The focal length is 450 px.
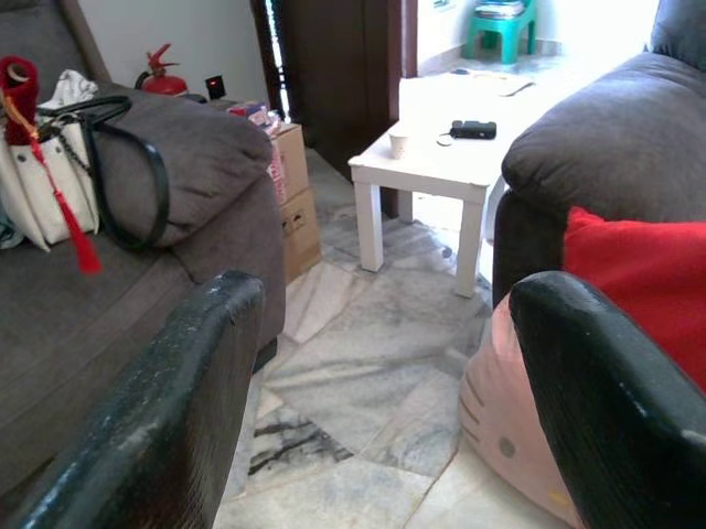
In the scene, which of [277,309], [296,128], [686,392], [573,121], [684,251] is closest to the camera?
[686,392]

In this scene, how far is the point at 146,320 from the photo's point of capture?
66.9 cm

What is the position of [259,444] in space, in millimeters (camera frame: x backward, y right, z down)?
(-863, -185, 350)

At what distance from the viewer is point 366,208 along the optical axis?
43.37 inches

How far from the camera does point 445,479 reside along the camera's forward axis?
2.585 ft

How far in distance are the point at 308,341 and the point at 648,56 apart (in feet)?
3.088

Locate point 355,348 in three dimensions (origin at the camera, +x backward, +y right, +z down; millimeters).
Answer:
(-1028, 0, 196)

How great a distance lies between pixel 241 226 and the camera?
0.785m

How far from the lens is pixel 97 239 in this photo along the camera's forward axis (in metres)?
0.699

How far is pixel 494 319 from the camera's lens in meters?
0.720

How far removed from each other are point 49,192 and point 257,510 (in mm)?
614

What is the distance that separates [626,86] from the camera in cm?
75.7

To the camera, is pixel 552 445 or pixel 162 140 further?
pixel 162 140

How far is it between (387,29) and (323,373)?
2.742 feet

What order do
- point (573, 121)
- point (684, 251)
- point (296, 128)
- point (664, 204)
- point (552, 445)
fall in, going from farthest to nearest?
1. point (296, 128)
2. point (573, 121)
3. point (664, 204)
4. point (684, 251)
5. point (552, 445)

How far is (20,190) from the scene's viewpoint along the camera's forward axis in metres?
0.640

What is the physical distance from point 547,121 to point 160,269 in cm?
62.0

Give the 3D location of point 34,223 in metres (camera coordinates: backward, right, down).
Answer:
(-0.665, -0.477, -0.060)

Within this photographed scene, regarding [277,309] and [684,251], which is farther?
[277,309]

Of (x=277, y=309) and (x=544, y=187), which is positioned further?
(x=277, y=309)

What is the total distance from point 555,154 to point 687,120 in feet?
0.897

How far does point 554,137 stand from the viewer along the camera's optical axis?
0.609 metres

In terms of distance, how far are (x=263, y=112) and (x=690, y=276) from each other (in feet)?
2.951
